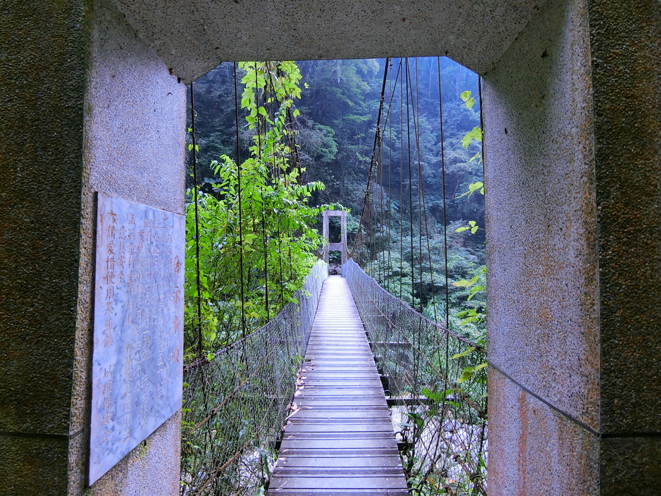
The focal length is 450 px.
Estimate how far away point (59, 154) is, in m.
1.427
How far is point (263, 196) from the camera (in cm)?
345.9
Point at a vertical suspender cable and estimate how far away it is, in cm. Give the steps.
Position in the image: (240, 197)
Edges: (234, 64), (244, 336)
Size in pixels = sqrt((244 - 234)^2 + (336 - 64)^2) = 272 px
Actual size ≈ 200.8 cm
Depth = focal length * actual size / size in pixels = 450 * 200.8 / 272 = 332.2 cm
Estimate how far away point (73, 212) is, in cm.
142.3
